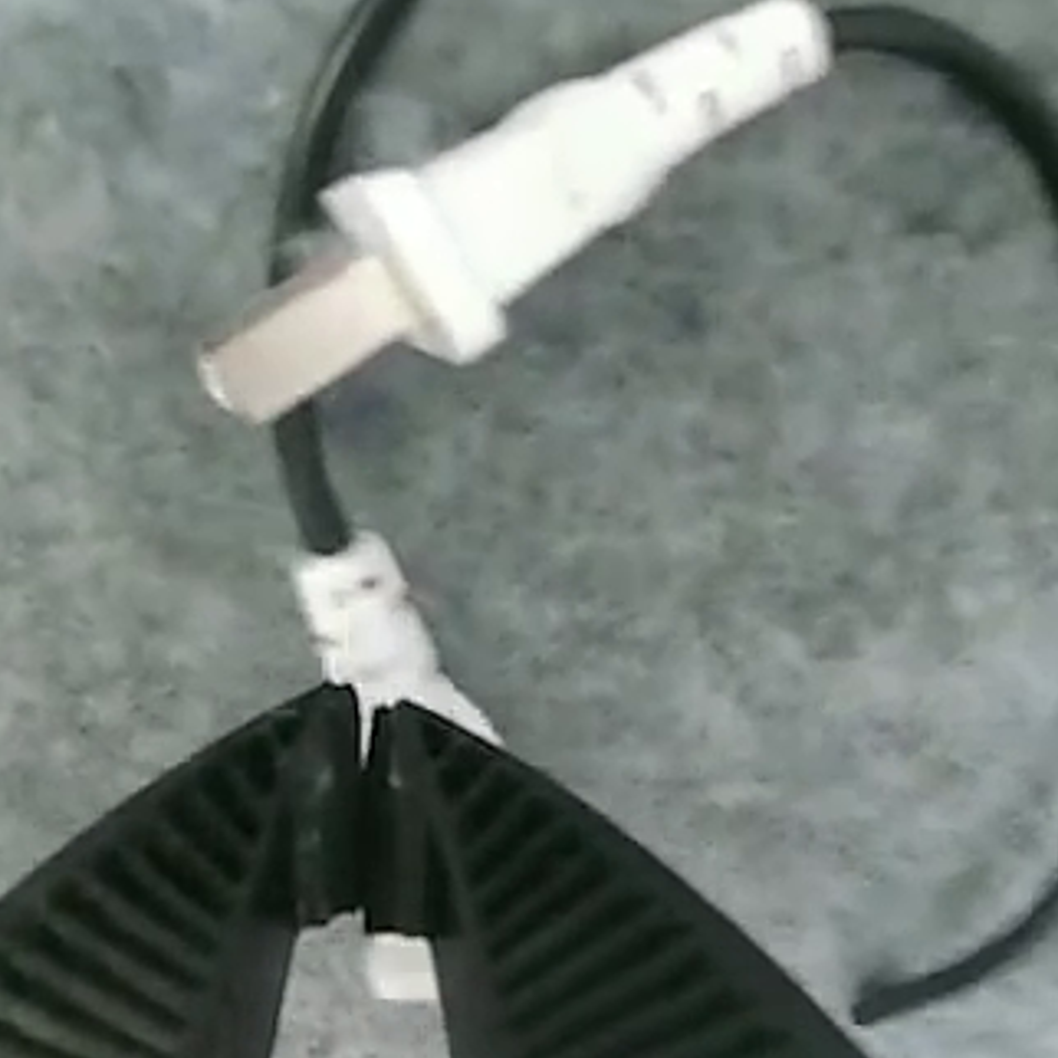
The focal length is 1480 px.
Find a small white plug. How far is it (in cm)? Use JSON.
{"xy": [448, 234], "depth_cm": 10.9}
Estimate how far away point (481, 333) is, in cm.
11.2
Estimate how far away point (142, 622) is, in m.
0.137
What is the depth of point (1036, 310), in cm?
13.3
